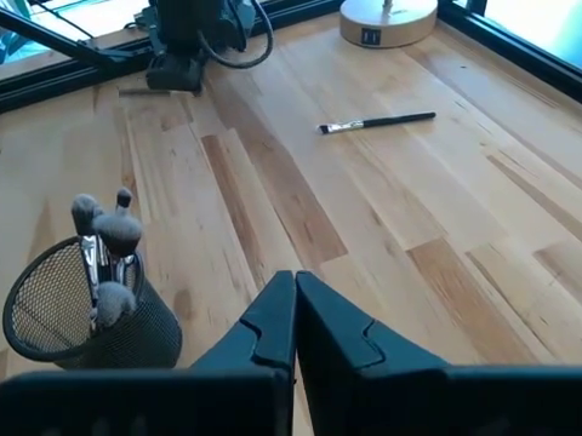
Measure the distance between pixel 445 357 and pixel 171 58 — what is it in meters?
0.433

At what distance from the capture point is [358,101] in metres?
0.499

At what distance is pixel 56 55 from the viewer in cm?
65.6

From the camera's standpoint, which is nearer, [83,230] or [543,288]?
[83,230]

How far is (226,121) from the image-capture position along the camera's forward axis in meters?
0.500

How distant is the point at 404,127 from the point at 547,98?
0.546ft

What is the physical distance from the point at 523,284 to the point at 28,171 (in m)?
0.551

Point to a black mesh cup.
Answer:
[91,308]

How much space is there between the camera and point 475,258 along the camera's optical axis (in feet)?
1.115

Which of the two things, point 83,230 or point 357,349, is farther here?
point 83,230

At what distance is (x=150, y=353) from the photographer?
0.269 m

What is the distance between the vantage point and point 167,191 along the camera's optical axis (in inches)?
16.83

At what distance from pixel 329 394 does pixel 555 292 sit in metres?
0.312

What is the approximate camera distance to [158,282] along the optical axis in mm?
352

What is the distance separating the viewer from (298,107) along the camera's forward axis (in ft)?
1.656

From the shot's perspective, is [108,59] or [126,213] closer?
[126,213]

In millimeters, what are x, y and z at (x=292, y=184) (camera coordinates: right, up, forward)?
(1, 35, 416)

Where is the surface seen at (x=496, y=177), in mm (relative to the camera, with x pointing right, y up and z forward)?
(199, 40, 397)
